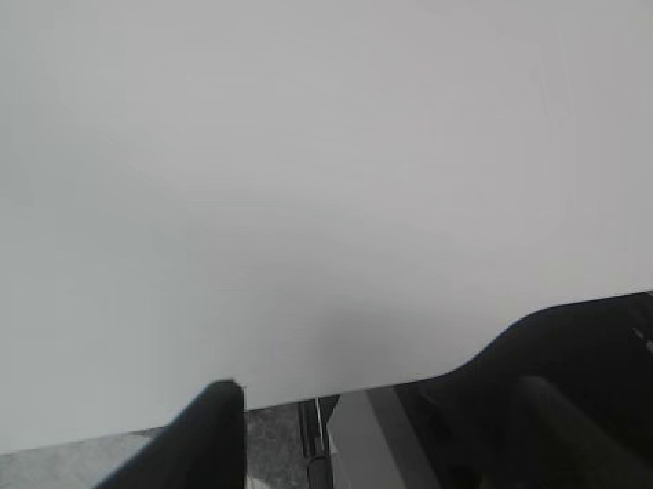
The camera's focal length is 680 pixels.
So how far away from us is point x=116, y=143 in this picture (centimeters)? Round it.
30 centimeters from the camera.
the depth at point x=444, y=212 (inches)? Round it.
12 inches or so.
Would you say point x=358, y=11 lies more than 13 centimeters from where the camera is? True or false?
True.
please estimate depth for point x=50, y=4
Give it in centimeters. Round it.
Around 29 centimeters.
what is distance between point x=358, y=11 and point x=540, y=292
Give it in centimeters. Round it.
Around 15 centimeters, point to point.
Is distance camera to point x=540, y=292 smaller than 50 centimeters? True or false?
True.
